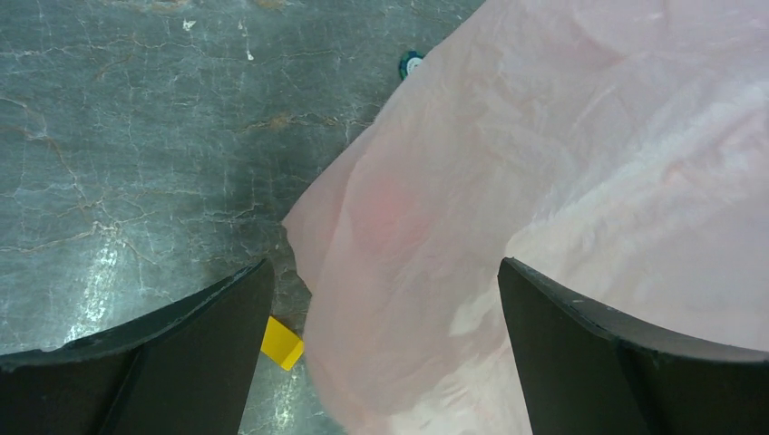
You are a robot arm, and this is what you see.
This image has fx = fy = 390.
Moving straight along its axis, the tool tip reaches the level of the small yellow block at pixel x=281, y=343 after 4 cm.
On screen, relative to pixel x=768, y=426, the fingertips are higher.
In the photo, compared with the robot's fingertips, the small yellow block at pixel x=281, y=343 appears lower.
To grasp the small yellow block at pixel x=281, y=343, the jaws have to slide left.
